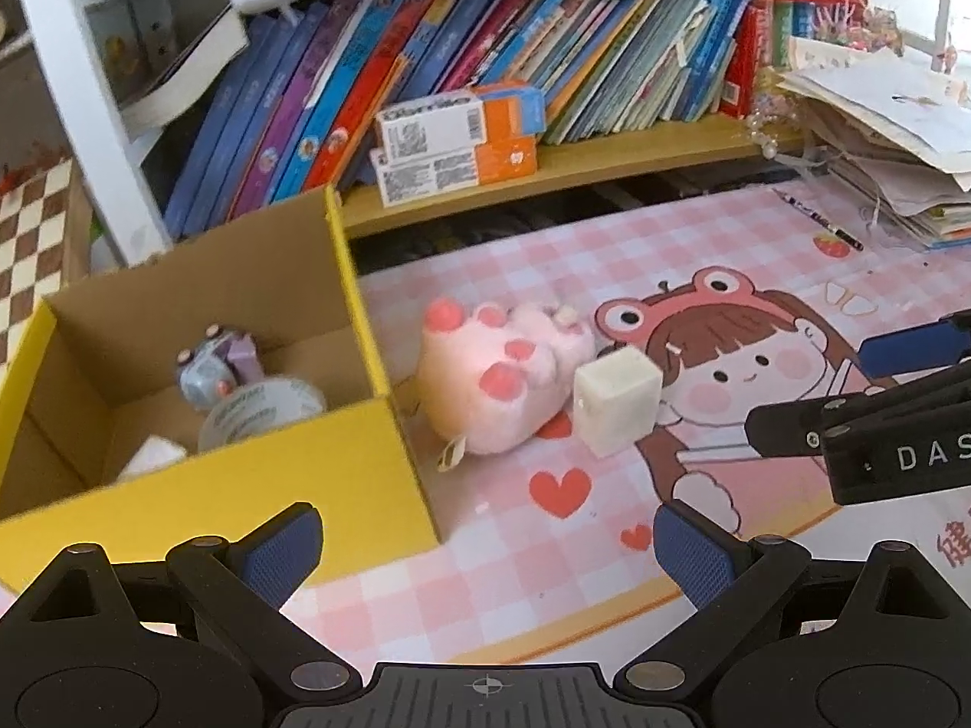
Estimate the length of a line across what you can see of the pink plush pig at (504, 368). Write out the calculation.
Real size ≈ 8.1 cm
Endpoints: (499, 452), (509, 311)
Size in pixels = sqrt((509 - 499)^2 + (452 - 311)^2) = 141 px
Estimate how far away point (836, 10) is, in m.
0.505
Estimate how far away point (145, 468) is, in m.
0.314
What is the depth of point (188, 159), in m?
0.452
